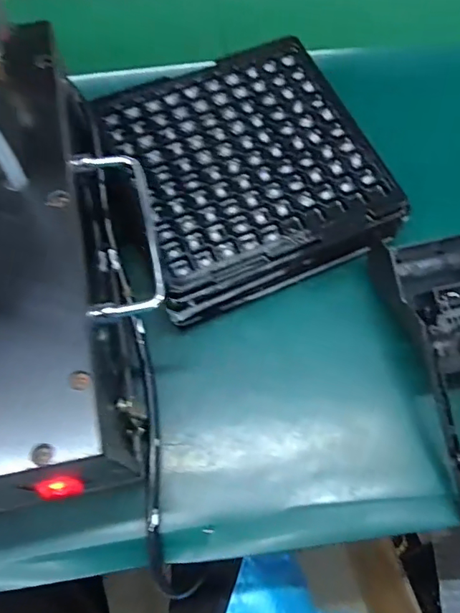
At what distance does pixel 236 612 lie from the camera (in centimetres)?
43.5

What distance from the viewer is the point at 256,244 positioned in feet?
0.98

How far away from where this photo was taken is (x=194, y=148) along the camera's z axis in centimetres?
33.0

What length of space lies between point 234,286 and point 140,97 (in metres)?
0.15

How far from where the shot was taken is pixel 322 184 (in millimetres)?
318

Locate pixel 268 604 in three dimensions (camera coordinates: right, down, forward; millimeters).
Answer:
(36, 275, 442)

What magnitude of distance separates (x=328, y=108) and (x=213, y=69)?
8.6cm

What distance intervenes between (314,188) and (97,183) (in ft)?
0.45

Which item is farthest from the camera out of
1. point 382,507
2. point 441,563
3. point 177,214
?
point 441,563

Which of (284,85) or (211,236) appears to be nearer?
(211,236)

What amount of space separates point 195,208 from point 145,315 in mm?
74

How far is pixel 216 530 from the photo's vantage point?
0.27 m

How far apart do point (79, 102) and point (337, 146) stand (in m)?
0.17

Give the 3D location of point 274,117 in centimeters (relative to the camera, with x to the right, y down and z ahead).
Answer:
(3.0, -12.6, 34.0)

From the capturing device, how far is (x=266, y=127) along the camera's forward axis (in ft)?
1.11

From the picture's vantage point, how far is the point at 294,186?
12.52 inches

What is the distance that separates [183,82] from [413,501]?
1.014 ft

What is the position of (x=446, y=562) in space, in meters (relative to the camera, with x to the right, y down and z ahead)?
(0.333, 0.394, 0.741)

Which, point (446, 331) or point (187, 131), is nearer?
point (446, 331)

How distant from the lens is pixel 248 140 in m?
0.33

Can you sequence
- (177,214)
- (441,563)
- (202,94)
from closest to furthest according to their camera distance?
(177,214), (202,94), (441,563)

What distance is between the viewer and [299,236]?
0.30 meters

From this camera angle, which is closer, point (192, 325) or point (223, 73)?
point (192, 325)
